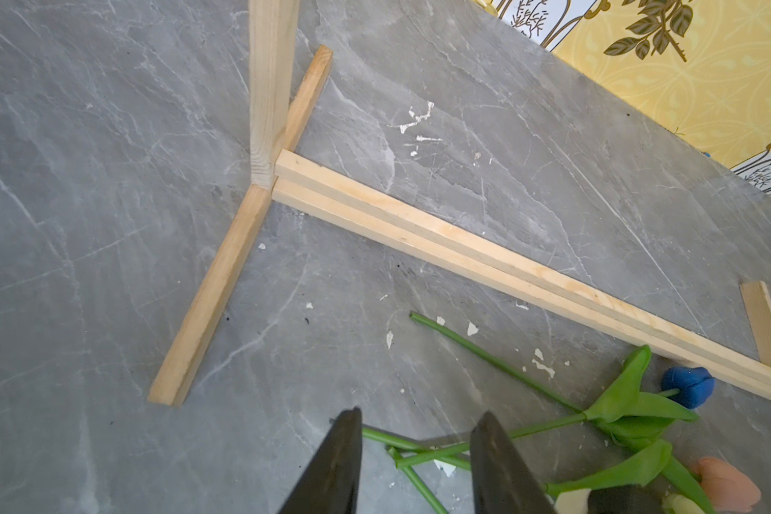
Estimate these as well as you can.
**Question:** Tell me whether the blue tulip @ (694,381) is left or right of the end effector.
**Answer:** Right.

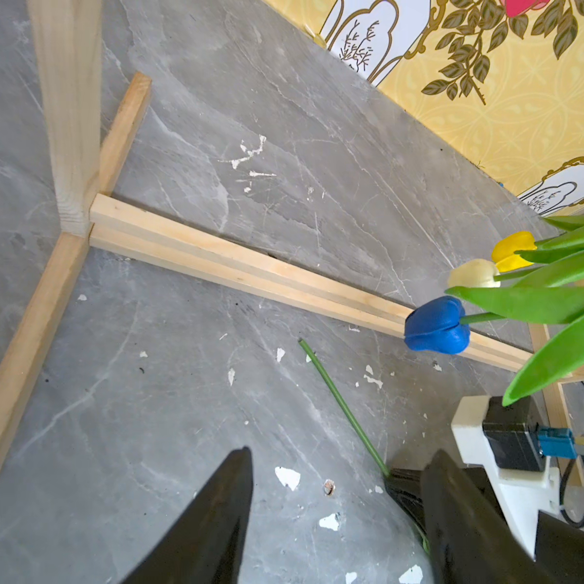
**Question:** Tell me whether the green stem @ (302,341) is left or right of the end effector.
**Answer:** Left.

